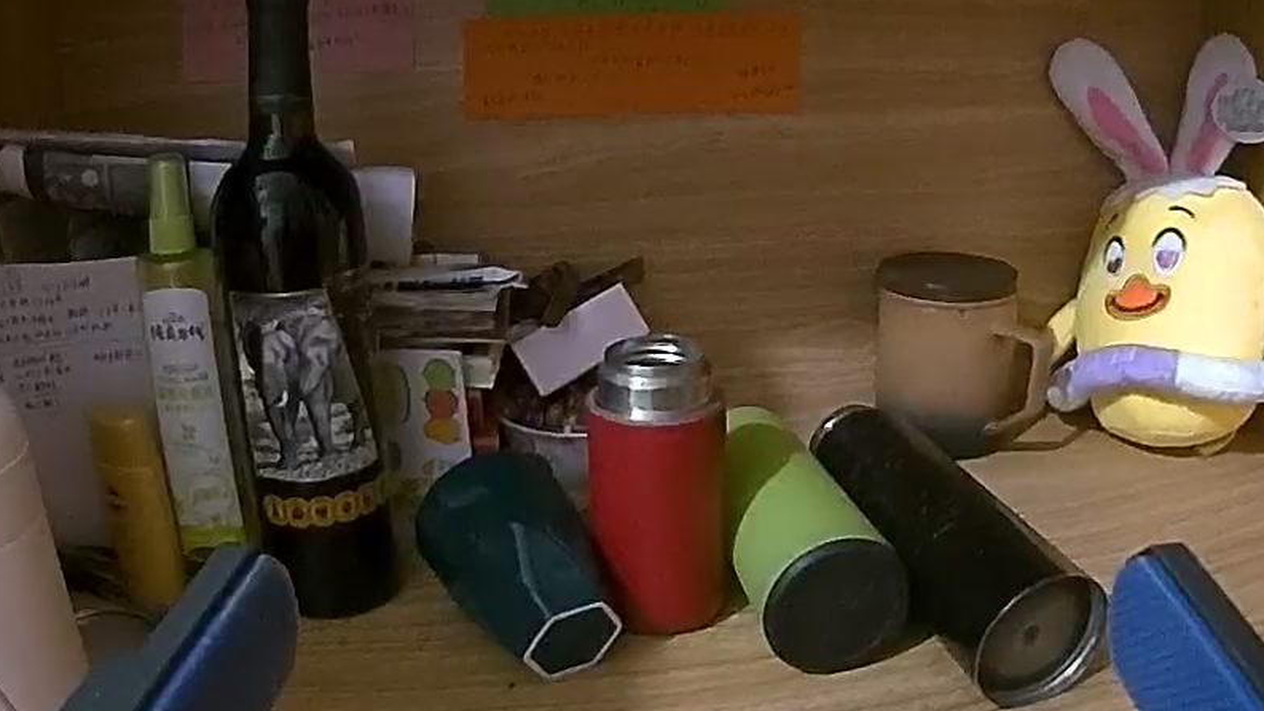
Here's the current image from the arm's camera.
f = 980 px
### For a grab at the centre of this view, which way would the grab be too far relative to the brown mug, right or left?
Left

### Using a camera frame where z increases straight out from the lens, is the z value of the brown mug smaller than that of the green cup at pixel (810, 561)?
No

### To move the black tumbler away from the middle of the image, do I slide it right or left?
Right

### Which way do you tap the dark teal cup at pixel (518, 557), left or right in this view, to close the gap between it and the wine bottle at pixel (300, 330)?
Left

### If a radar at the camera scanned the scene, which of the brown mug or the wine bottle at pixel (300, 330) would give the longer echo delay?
The brown mug

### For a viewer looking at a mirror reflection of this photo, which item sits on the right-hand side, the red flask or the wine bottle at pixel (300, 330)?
The wine bottle

